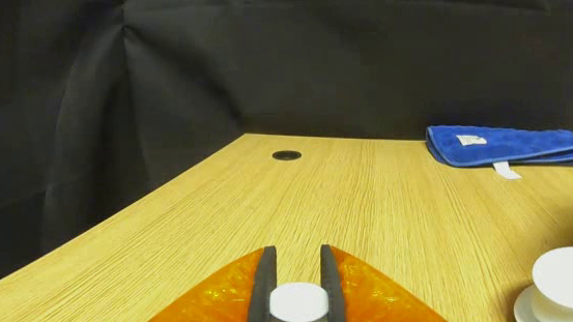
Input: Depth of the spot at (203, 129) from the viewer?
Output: The camera is 29.1 inches from the spot at (203, 129).
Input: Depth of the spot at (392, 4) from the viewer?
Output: The camera is 21.7 inches from the spot at (392, 4).
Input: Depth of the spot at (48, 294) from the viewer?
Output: The camera is 8.5 inches from the spot at (48, 294).
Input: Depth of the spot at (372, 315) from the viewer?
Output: The camera is 3.9 inches from the spot at (372, 315).
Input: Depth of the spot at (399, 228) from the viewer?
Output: The camera is 14.7 inches from the spot at (399, 228).
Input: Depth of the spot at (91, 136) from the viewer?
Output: The camera is 21.8 inches from the spot at (91, 136).
